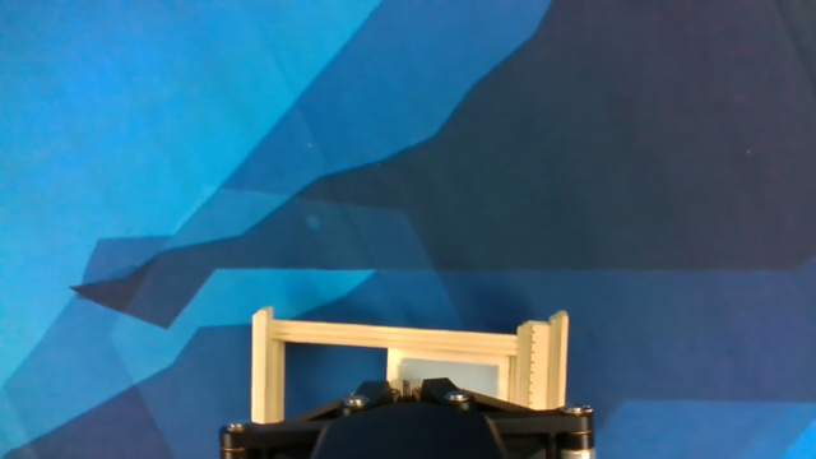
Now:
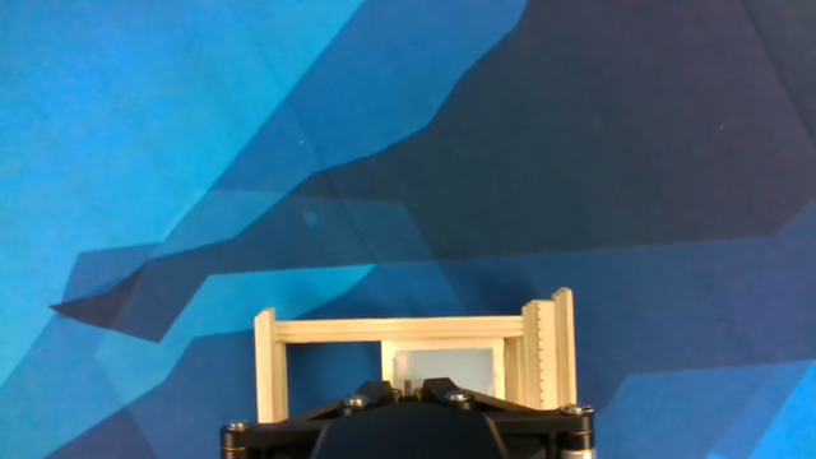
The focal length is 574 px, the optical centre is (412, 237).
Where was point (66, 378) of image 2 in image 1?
[83, 354]
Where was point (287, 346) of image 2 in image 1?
[285, 344]
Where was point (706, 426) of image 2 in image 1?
[702, 458]
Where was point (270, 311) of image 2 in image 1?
[268, 310]
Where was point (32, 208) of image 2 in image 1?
[56, 195]
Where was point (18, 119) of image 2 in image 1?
[44, 109]
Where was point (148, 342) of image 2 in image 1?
[158, 327]
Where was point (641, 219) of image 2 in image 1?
[651, 245]
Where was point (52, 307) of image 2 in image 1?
[73, 288]
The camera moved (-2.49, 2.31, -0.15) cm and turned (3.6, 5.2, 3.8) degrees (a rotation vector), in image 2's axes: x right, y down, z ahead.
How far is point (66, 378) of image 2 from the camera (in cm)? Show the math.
Match in image 1: (83, 354)
Lens distortion: small
Without the rotation = (83, 354) rotated by (-3.6, -5.2, -3.8) degrees = (14, 425)
Shift in x = 14 - 66 = -52 px
Pixels from centre = 14 - 412 = -398 px
Depth = (focal length * move right - pixels from centre * move ahead) / shift = (574 * (-2.49) - (-398) * (-0.15)) / (-52) = (-1429.26 - 59.7) / (-52) = -1488.96 / (-52) = 28.6 cm
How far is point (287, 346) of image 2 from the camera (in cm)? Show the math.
Match in image 1: (285, 344)
Lens distortion: small
Without the rotation = (285, 344) rotated by (-3.6, -5.2, -3.8) degrees = (236, 395)
Shift in x = 236 - 287 = -51 px
Pixels from centre = 236 - 412 = -176 px
Depth = (focal length * move right - pixels from centre * move ahead) / shift = (574 * (-2.49) - (-176) * (-0.15)) / (-51) = (-1429.26 - 26.4) / (-51) = -1455.66 / (-51) = 28.5 cm
